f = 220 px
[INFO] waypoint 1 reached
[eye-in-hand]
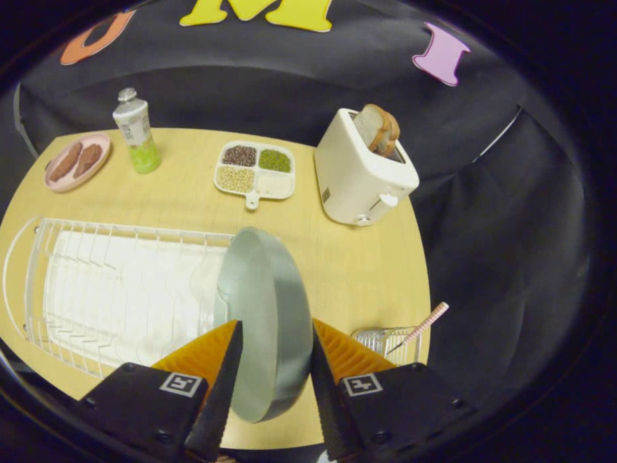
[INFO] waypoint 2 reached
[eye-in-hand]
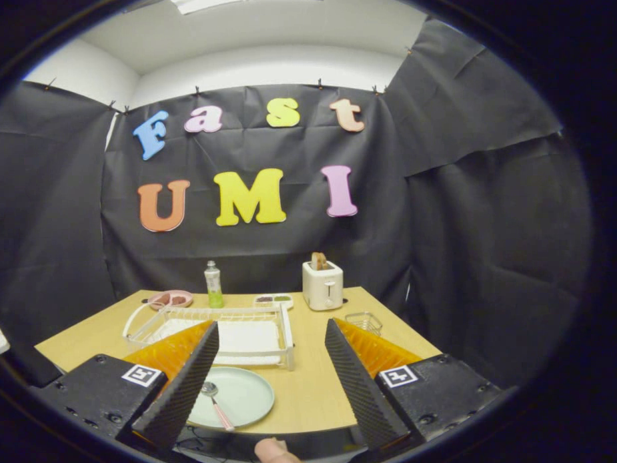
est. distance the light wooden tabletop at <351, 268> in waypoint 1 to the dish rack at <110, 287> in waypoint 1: 47 centimeters
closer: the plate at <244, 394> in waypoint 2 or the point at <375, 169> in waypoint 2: the plate at <244, 394> in waypoint 2
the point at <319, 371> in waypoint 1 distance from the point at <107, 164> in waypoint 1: 62 centimeters
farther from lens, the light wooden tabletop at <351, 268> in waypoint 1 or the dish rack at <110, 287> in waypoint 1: the light wooden tabletop
